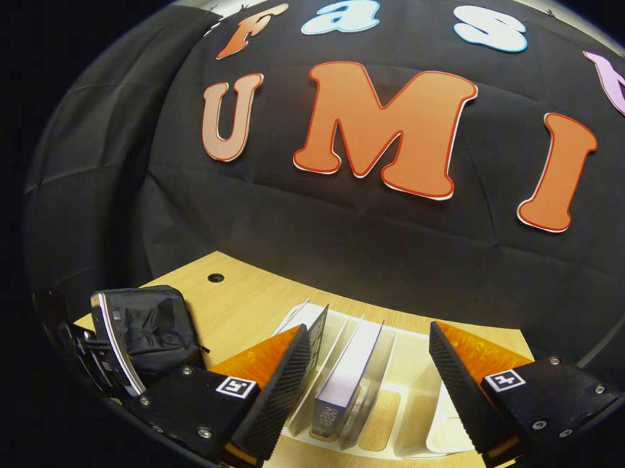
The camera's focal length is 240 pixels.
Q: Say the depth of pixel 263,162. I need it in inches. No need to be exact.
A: 22 inches.
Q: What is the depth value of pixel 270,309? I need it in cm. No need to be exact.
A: 56 centimetres.
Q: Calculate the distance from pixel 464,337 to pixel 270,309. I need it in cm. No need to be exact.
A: 52 centimetres.
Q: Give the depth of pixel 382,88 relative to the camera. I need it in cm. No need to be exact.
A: 35 centimetres.
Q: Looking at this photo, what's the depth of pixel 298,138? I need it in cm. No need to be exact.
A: 48 centimetres.
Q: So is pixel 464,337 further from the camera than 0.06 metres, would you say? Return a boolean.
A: True
